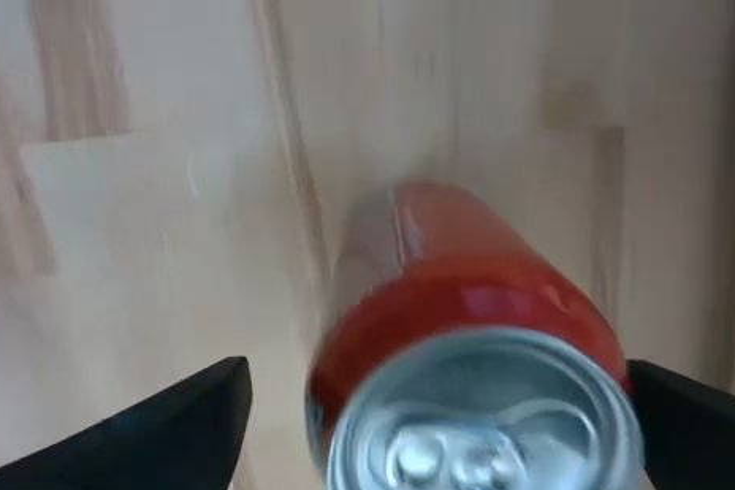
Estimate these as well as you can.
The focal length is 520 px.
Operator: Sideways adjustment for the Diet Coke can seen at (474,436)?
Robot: 5 mm to the right
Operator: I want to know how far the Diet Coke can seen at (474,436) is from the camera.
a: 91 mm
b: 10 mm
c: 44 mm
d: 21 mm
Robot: a
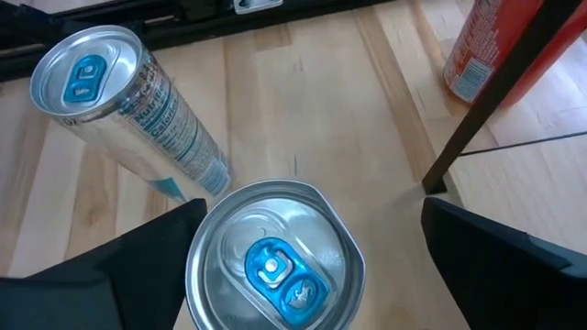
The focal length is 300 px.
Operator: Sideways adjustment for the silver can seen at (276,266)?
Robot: 15 mm to the left
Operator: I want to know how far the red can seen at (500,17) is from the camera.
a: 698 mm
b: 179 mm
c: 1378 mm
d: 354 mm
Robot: b
